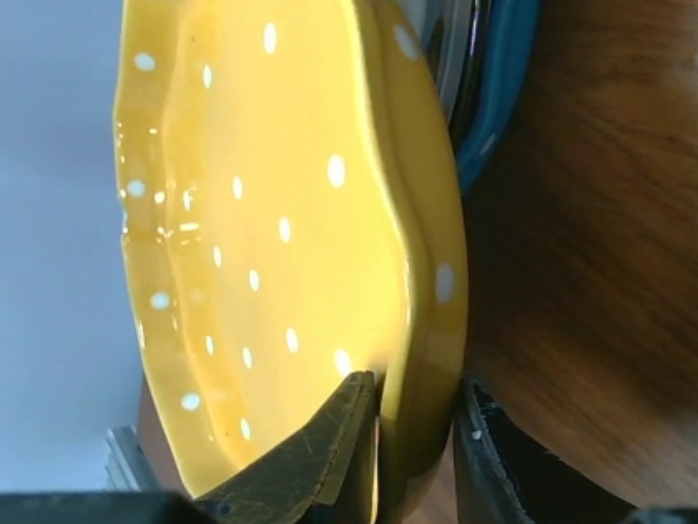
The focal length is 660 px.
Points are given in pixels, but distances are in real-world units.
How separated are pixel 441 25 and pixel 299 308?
0.085 m

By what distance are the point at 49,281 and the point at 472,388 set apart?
0.412 m

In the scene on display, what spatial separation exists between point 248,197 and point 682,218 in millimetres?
130

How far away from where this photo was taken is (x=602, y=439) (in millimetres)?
178

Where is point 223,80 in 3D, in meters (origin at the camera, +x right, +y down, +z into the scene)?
(-0.040, -0.059, 0.224)

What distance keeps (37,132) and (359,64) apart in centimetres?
35.8

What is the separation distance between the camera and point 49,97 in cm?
41.1

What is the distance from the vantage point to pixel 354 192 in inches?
6.21

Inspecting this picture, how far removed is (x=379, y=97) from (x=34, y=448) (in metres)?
0.517

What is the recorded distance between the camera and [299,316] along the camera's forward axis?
7.49 inches

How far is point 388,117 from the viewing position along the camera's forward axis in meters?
0.115

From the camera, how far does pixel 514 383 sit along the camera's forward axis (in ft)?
0.671

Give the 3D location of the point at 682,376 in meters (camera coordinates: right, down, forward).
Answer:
(0.085, 0.029, 0.158)

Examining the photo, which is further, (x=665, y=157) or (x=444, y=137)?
(x=665, y=157)

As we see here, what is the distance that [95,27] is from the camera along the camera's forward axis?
40.4 cm

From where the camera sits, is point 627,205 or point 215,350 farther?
point 215,350

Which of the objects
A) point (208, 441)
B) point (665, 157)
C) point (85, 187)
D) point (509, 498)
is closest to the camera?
point (509, 498)

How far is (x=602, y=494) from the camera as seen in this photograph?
76mm

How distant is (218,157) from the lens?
9.24 inches

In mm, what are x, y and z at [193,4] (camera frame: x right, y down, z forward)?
(-50, -84, 227)

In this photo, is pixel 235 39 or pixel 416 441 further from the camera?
pixel 235 39

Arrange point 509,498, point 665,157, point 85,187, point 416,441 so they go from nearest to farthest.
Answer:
1. point 509,498
2. point 416,441
3. point 665,157
4. point 85,187

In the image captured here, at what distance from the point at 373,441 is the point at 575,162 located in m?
0.105
